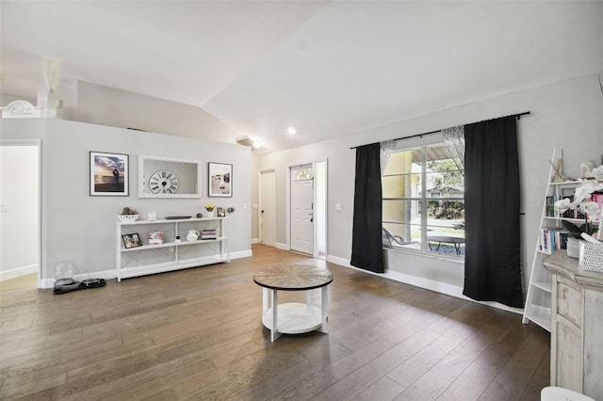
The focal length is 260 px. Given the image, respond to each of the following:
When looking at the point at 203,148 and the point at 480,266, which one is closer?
the point at 480,266

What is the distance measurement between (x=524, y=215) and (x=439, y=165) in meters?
1.19

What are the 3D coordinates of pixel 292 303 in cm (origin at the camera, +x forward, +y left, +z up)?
(304, 10, -121)

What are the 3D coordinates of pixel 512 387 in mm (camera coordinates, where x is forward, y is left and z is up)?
(1832, -1483, -1317)

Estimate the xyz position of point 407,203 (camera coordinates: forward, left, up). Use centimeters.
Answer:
(418, -170, -5)

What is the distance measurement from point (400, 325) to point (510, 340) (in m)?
0.96

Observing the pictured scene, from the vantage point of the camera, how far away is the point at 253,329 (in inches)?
102

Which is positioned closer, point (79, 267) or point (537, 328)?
point (537, 328)

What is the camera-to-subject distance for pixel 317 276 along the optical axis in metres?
2.63

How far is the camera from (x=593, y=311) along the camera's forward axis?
125 centimetres

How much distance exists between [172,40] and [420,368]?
4.38 metres

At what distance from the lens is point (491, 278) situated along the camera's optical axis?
314 cm

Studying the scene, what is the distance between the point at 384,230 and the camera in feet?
14.6

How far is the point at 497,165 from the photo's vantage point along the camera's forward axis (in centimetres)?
311

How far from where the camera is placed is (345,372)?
1963 mm

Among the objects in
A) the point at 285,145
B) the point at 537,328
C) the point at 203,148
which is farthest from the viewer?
the point at 285,145

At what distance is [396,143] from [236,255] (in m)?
3.93

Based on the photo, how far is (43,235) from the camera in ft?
12.5

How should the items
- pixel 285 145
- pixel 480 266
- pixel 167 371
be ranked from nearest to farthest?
1. pixel 167 371
2. pixel 480 266
3. pixel 285 145

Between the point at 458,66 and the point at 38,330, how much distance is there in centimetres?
521

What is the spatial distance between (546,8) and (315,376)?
11.6 feet

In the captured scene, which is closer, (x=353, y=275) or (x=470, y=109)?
(x=470, y=109)

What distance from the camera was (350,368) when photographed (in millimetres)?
2008
